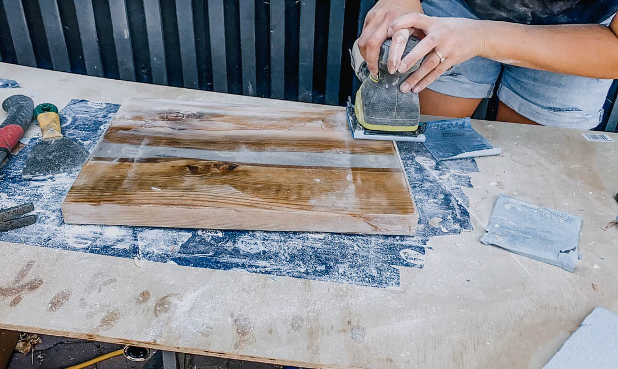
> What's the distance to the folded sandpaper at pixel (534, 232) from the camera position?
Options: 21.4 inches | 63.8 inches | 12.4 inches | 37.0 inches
37.0 inches
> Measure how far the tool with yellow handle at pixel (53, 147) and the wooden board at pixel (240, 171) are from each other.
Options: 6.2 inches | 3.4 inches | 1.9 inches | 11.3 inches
11.3 inches
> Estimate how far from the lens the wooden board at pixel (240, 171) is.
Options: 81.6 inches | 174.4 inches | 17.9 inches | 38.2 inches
38.2 inches
